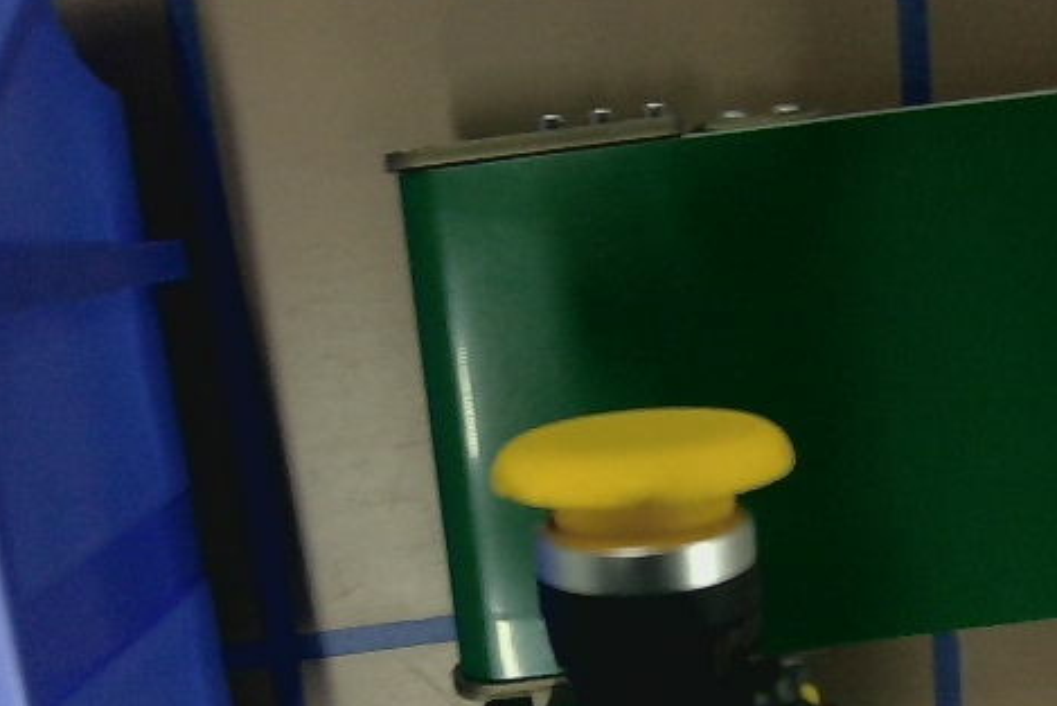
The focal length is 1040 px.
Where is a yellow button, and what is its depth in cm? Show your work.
Pixel: (632, 474)
Opposite edges: (492, 475), (783, 475)
Size in pixels = 783 - 492 = 291 px
True size ≈ 4.3 cm
Distance from the camera = focal length * true size / size in pixels = 1040 * 4.3 / 291 = 15.4 cm
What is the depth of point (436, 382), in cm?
29.3
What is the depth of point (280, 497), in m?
0.368
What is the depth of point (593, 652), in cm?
13.9
